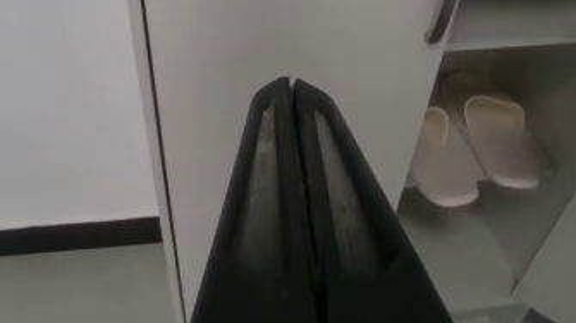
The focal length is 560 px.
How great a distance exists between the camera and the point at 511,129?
737mm

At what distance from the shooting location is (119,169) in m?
0.83

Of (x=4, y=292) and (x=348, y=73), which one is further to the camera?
(x=4, y=292)

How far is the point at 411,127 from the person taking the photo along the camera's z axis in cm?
49.4

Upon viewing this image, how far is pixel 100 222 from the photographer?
900mm

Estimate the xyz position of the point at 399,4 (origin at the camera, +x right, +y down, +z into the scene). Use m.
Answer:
(0.078, -0.111, 0.398)

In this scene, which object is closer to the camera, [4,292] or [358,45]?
[358,45]

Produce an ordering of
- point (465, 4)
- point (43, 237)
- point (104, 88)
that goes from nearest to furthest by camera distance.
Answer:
point (465, 4)
point (104, 88)
point (43, 237)

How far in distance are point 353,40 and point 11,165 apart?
23.23 inches

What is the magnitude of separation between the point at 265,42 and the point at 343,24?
5.7 centimetres

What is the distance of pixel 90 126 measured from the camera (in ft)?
2.50

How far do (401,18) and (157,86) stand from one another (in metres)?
0.18

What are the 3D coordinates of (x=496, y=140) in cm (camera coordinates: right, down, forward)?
(25.7, -2.8, 72.5)

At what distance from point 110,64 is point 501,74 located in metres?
0.53

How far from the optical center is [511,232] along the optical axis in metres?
0.82

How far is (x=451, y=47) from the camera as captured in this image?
50.9 cm

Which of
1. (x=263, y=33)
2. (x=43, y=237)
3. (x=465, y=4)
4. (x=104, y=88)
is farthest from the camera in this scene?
(x=43, y=237)

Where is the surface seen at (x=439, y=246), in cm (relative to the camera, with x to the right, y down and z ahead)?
(22.1, 12.4, 86.5)

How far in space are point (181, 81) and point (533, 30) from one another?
348 millimetres

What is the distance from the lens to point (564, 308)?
768mm

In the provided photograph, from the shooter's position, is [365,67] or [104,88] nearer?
[365,67]

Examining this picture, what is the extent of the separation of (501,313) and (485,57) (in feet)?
1.21

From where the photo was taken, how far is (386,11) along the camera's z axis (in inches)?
15.74
